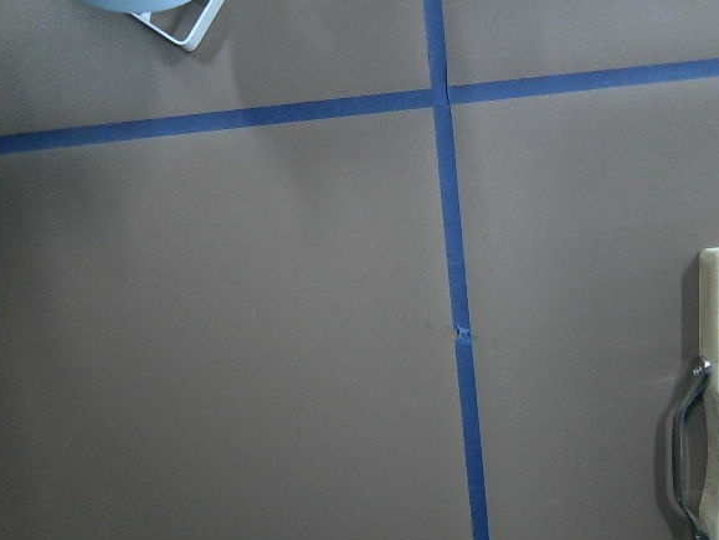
**Pixel x=318, y=474 — depth?**
Depth: 0.342m.

**From where this photo was taken, how far away is pixel x=578, y=63?**
I'd say 0.315m.

**please estimate depth for pixel x=114, y=165**
Its depth is about 0.321m.

